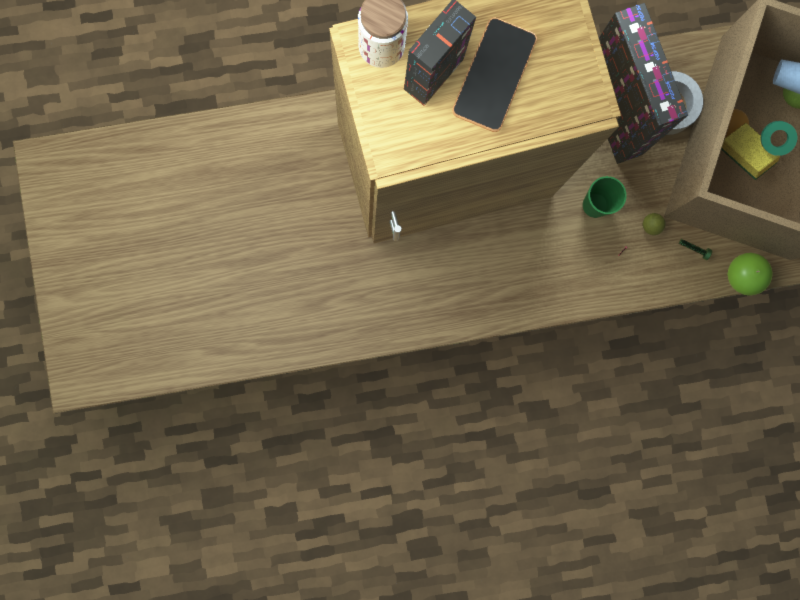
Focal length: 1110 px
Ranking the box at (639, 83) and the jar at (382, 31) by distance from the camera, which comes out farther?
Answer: The farther one is the box.
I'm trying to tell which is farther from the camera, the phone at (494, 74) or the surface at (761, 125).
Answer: The surface at (761, 125) is the more distant one.
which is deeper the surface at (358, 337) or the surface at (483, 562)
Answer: The surface at (483, 562), it's more distant.
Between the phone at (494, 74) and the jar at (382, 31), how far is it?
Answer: Looks like 0.21 m.
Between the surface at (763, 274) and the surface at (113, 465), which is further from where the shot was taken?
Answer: Farther: the surface at (113, 465)
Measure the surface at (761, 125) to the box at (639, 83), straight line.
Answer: I'd say 0.43 m.
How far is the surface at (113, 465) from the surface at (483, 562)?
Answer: About 0.93 m.
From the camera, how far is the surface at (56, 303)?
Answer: About 2.10 m from the camera.
